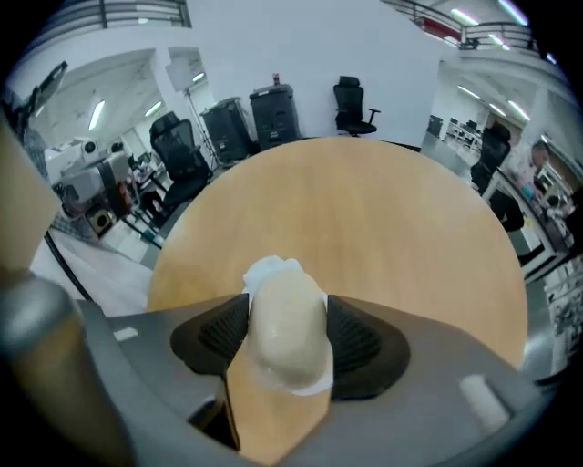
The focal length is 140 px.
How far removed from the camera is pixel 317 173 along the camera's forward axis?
341mm

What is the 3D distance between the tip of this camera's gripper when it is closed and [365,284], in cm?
12.9

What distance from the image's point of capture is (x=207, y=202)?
1.120 ft

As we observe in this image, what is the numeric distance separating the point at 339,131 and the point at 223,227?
2462 mm

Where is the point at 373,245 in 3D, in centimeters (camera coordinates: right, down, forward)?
(13.2, 2.5, 20.0)

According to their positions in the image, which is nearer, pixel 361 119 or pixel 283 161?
pixel 283 161

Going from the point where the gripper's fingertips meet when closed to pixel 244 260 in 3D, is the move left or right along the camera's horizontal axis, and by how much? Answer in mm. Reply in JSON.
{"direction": "left", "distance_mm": 70}

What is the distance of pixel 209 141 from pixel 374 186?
2.707m

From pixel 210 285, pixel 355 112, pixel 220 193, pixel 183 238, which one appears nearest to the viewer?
pixel 210 285

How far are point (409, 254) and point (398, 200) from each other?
132 millimetres

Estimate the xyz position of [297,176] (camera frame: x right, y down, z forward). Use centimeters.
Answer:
(1.7, -14.2, 34.6)

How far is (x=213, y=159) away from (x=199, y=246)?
2.610 metres

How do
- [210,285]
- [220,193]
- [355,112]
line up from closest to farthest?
[210,285] < [220,193] < [355,112]

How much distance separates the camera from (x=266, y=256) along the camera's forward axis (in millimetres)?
217

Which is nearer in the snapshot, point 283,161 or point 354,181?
point 354,181

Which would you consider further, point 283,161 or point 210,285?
point 283,161

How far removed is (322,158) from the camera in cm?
39.1

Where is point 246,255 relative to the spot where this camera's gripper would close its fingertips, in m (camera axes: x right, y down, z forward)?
(-0.068, -0.010, 0.117)

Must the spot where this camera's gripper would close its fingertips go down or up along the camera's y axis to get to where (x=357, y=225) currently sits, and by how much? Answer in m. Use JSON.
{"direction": "up", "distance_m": 0.061}

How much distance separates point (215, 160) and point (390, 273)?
2850 mm

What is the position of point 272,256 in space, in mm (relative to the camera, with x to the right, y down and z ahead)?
(-29, 42, 214)

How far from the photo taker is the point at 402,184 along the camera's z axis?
27.7 cm

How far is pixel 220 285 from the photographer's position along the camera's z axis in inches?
7.76

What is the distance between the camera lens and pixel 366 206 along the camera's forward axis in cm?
25.2

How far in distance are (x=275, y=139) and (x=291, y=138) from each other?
22.3 cm

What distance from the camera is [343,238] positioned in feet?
0.714

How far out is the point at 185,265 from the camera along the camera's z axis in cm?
22.7
